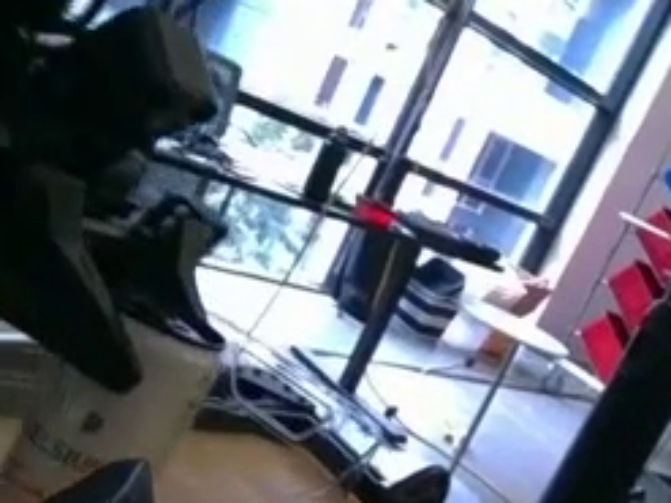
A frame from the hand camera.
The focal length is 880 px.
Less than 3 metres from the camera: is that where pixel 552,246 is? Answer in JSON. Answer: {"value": false}
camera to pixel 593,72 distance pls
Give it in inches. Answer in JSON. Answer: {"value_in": 195.0}
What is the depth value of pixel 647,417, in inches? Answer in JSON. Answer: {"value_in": 64.3}
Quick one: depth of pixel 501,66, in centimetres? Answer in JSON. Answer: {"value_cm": 459.1}
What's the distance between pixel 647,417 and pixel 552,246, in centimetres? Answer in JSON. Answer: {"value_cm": 353.9}
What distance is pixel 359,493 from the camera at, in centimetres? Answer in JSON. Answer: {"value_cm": 65.4}
